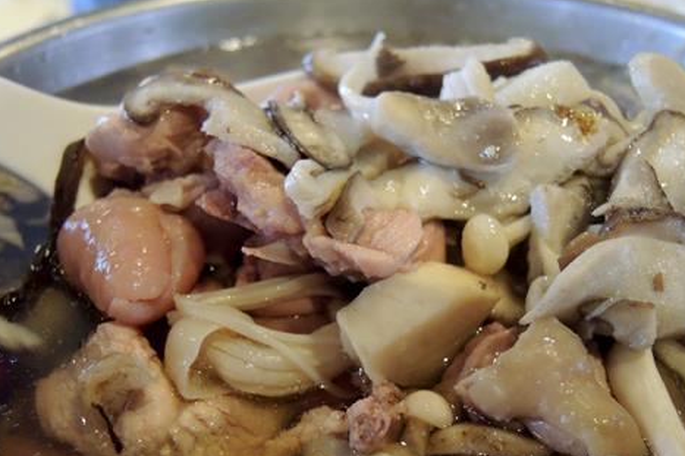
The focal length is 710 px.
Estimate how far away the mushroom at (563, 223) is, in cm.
23.6
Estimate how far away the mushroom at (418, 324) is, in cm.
20.7
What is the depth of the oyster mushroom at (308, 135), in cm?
25.2
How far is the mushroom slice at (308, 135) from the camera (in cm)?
25.2
